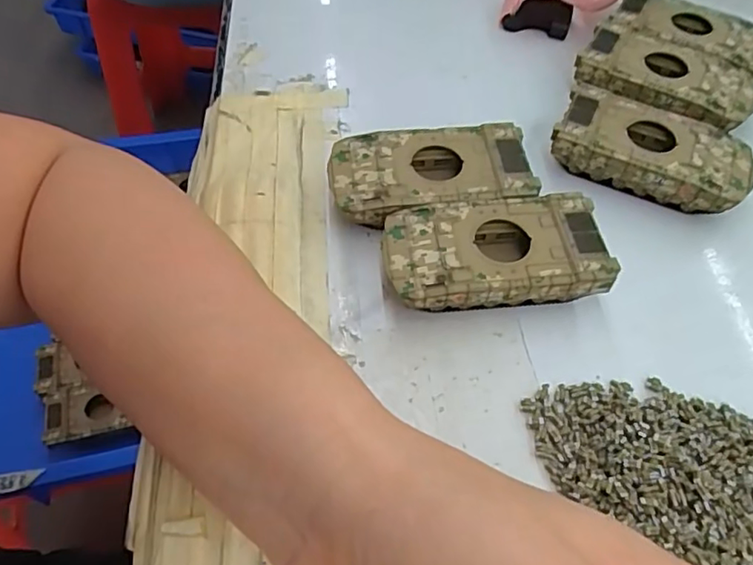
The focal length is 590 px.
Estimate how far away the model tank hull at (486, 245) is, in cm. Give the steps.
Edges: (382, 263), (605, 243)
Actual size ≈ 10.3 cm
Size in the image = sqrt((605 - 382)^2 + (263 - 243)^2) = 224 px
Distance = focal length * actual size / size in the image = 590 * 10.3 / 224 = 27.1 cm
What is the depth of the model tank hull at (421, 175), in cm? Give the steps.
Edges: (331, 190), (524, 148)
Actual size ≈ 9.9 cm
Size in the image = sqrt((524 - 331)^2 + (190 - 148)^2) = 198 px
Distance = focal length * actual size / size in the image = 590 * 9.9 / 198 = 29.5 cm
